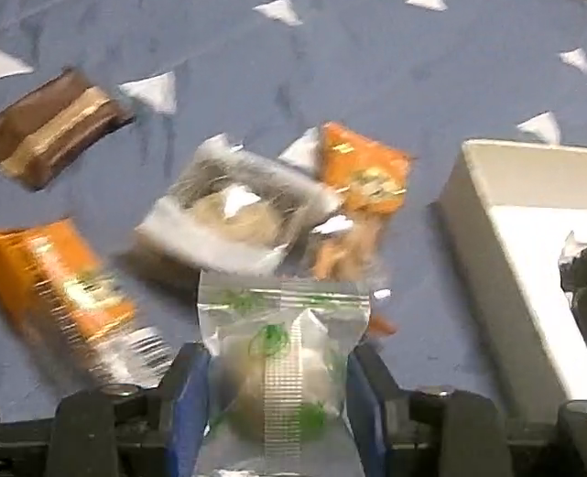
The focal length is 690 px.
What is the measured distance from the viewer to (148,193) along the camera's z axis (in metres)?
0.362

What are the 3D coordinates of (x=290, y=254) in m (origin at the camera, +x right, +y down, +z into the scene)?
(-0.001, 0.008, 0.330)

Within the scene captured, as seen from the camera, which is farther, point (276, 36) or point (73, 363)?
point (276, 36)

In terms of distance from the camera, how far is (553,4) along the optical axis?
0.660 meters

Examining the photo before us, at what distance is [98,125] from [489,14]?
0.407 meters

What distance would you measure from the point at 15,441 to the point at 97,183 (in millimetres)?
278

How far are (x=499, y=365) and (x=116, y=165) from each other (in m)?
0.236

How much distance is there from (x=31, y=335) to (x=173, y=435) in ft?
0.660

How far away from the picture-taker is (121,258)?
0.331 metres

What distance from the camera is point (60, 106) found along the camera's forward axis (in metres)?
0.364

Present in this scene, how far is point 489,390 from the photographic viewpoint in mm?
342

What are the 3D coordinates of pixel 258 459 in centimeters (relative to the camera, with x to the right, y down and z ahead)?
(-0.7, 4.7, 13.9)

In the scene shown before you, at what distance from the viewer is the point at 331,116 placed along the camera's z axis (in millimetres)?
445

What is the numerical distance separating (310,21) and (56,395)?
35.8 centimetres

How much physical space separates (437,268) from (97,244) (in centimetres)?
19.1

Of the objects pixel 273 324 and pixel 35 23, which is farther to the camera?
pixel 35 23

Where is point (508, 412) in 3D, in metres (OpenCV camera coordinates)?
(0.111, 0.091, 0.334)

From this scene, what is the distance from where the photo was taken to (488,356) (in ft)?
1.175

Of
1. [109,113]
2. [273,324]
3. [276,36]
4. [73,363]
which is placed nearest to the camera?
[273,324]

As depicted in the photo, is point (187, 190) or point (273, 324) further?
point (187, 190)

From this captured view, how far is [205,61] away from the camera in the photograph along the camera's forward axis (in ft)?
1.461

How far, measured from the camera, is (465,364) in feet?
1.147

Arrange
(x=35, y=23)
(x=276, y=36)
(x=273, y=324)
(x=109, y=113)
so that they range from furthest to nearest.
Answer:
(x=276, y=36) → (x=35, y=23) → (x=109, y=113) → (x=273, y=324)
